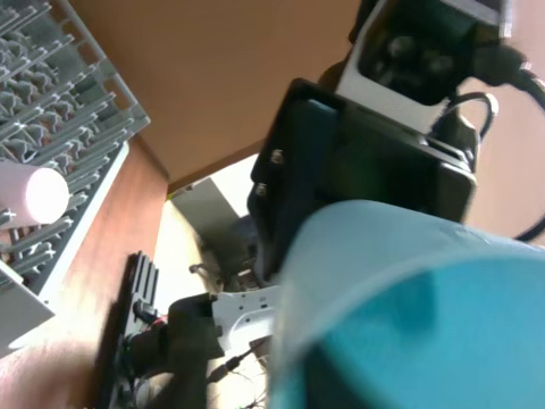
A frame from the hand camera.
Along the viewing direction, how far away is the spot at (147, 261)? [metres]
0.674 metres
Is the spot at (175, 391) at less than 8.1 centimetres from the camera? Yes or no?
Yes
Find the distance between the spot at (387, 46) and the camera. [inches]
6.3 inches
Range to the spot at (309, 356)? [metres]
0.071 metres
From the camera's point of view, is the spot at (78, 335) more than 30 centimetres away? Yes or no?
Yes
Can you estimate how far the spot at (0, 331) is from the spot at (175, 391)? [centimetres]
37.5 centimetres
